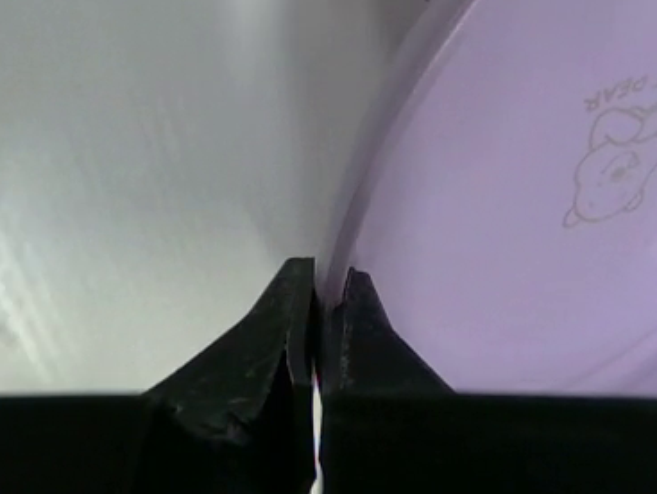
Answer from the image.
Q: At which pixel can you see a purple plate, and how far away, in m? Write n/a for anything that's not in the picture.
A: x=645, y=126, 0.17 meters
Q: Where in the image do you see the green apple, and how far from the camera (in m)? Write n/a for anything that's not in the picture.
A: n/a
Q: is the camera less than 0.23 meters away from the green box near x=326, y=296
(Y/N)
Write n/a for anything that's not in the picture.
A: n/a
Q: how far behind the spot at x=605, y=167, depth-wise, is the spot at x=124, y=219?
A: About 0.05 meters.
